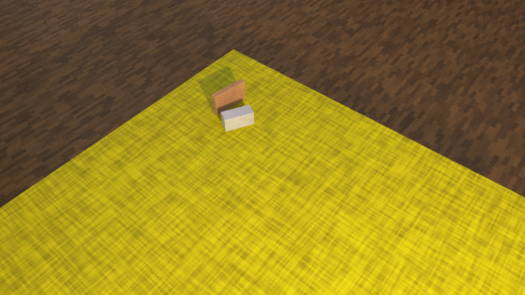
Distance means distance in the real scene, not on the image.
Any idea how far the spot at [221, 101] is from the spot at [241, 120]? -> 6.4 centimeters
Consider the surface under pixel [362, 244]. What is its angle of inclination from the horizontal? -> 0 deg
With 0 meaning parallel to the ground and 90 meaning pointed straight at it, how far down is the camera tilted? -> 49 deg
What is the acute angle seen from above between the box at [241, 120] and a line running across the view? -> 21 deg
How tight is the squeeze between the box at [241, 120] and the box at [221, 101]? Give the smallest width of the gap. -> 2.5 centimeters
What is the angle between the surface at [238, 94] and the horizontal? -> 90 deg
